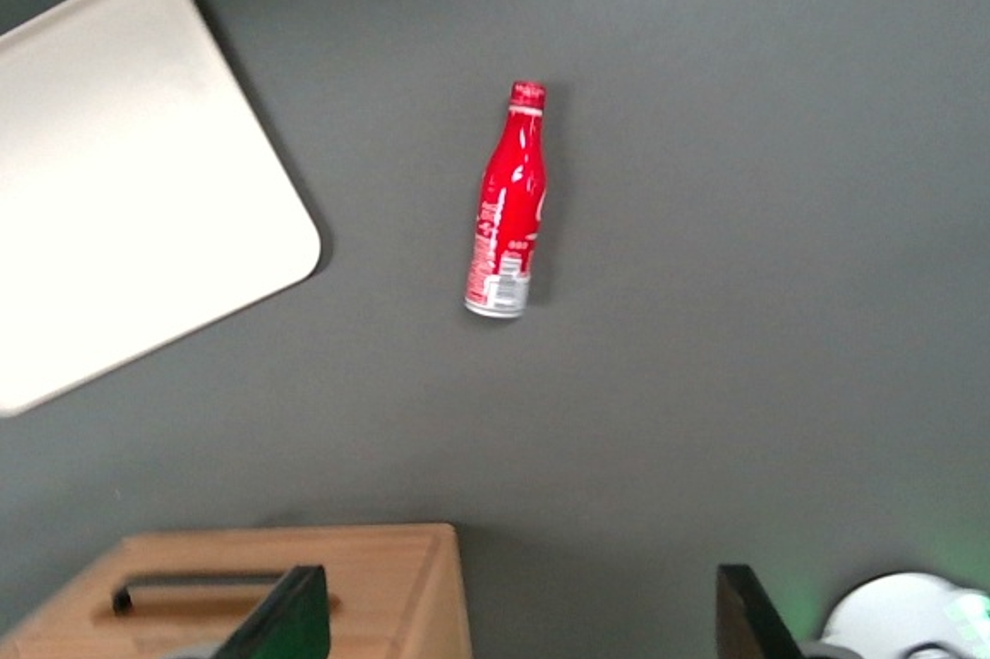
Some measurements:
how far left or right do the fingers have to go to be in line with the bottle at (x=512, y=191)
left 2.7 cm
In the wrist camera, up or down from the end effector centerline, how far is the bottle at (x=512, y=191)?
up 13.0 cm
remaining gripper advance to the bottle at (x=512, y=191)?
37.8 cm
